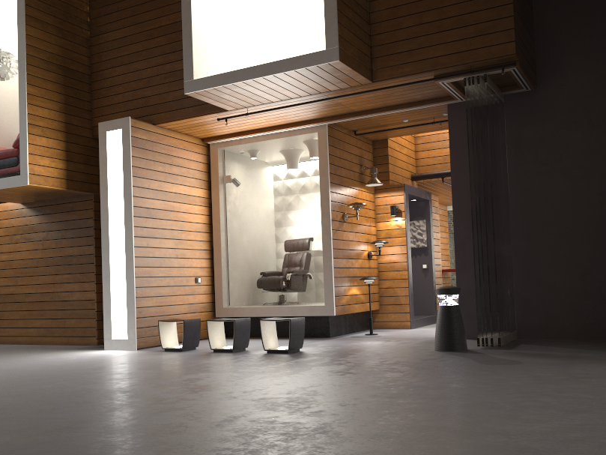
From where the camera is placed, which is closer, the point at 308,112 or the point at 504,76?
the point at 504,76

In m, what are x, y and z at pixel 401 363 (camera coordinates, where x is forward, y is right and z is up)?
(6.21, 0.92, -1.27)

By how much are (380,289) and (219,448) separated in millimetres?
7751

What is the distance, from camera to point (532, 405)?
12.9ft

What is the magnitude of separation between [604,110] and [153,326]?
6257 mm

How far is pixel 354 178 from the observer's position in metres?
10.2

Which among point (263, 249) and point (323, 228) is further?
point (263, 249)

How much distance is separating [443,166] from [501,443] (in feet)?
29.9

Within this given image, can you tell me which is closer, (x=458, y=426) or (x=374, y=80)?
(x=458, y=426)

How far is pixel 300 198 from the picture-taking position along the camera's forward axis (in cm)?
1143

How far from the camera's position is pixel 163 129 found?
943 centimetres

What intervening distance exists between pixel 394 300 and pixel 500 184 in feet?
11.3

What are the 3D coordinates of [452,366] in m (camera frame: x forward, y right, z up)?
(5.86, 1.32, -1.23)

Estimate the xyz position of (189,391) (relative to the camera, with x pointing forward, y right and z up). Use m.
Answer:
(4.95, -0.86, -1.24)

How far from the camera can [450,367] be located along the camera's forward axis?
5.76 m

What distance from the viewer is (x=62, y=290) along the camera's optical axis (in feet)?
32.6

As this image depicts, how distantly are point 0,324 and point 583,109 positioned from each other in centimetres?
907

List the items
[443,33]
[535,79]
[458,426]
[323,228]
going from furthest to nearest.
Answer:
[323,228] > [535,79] > [443,33] > [458,426]

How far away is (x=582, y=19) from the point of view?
8.06 meters

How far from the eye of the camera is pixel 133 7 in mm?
9541

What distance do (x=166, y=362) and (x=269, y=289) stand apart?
3.80 m

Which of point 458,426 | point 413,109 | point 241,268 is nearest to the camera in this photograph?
point 458,426

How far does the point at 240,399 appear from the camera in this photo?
4504mm
